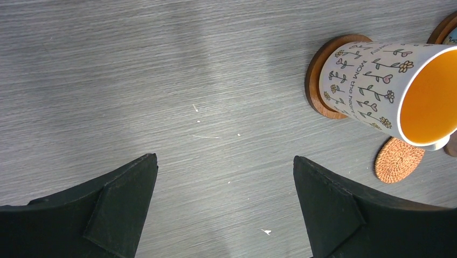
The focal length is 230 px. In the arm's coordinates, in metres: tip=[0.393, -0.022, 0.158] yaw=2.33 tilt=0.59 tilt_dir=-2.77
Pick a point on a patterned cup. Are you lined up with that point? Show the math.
Patterned cup: pixel (387, 85)
Spot straight below the gripper: (197, 107)
Error right in the image ≈ 0.149 m
Error up in the image ≈ 0.038 m
Image right, in the arm's axes = (cos(yaw), sin(yaw)) = (cos(2.33), sin(2.33)) = (-0.688, 0.725)
Image up, in the arm's axes = (-sin(yaw), cos(yaw)) = (-0.725, -0.688)
Move = error right · image right + error up · image up = 0.149 · (-0.688, 0.725) + 0.038 · (-0.725, -0.688) = (-0.130, 0.082) m
New position = tip + move = (0.393, -0.022) + (-0.130, 0.082) = (0.263, 0.060) m
Length of the move = √((-0.130)² + 0.082²) = 0.154 m
Lined up (within 0.02 m)? 0.154 ≥ 0.02, so no
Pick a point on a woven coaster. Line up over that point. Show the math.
Woven coaster: pixel (399, 158)
Spot straight below the gripper: (197, 107)
Error right in the image ≈ 0.334 m
Error up in the image ≈ -0.106 m
Image right, in the arm's axes = (cos(yaw), sin(yaw)) = (cos(2.33), sin(2.33)) = (-0.688, 0.725)
Image up, in the arm's axes = (-sin(yaw), cos(yaw)) = (-0.725, -0.688)
Move = error right · image right + error up · image up = 0.334 · (-0.688, 0.725) + (-0.106) · (-0.725, -0.688) = (-0.153, 0.315) m
New position = tip + move = (0.393, -0.022) + (-0.153, 0.315) = (0.240, 0.293) m
Length of the move = √((-0.153)² + 0.315²) = 0.350 m
Lined up to begin with (within 0.02 m)? 0.350 ≥ 0.02, so no
